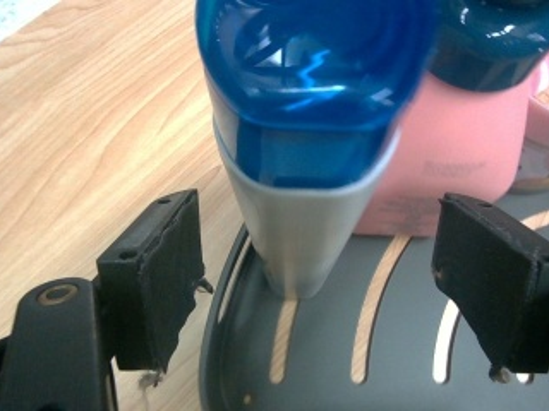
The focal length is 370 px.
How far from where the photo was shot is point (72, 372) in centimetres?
5.1

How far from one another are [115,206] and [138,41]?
12.4 cm

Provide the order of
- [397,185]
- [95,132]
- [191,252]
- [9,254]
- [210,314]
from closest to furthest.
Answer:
[191,252] < [397,185] < [210,314] < [9,254] < [95,132]

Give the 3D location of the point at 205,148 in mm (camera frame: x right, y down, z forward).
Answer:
(-43, -36, 233)

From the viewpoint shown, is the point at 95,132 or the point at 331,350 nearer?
the point at 331,350

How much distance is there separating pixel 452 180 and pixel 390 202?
0.026 meters

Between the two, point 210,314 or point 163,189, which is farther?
point 163,189

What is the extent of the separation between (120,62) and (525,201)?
27.4 centimetres

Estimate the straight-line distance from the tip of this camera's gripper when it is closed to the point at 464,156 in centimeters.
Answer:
5.7

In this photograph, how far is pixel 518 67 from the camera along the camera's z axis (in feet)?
0.319

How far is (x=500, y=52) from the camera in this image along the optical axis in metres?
0.093

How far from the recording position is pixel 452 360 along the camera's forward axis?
18.4 cm

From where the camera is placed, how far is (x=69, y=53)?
26.4cm

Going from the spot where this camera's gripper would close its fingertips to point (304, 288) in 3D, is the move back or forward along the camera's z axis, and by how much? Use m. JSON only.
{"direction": "forward", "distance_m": 0.066}

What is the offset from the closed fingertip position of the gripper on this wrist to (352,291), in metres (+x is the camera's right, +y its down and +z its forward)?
(0.029, 0.039, 0.085)

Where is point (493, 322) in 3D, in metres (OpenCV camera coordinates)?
(0.048, 0.026, 0.079)

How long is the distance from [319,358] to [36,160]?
0.207 m

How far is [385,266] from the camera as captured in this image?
202 millimetres

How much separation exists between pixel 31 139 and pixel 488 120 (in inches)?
10.09

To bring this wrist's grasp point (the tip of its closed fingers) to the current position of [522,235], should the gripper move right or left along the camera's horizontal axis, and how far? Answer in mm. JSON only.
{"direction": "right", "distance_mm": 39}

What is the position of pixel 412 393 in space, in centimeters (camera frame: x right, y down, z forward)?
(6.8, 9.2, 18.0)

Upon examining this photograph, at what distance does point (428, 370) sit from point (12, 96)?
30.5cm

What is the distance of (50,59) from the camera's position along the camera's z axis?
0.864 feet

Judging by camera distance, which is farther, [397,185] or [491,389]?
[491,389]

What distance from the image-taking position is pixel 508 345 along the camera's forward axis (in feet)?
0.243

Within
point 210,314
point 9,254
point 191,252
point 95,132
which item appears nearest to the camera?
point 191,252

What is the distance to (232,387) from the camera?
7.25 inches
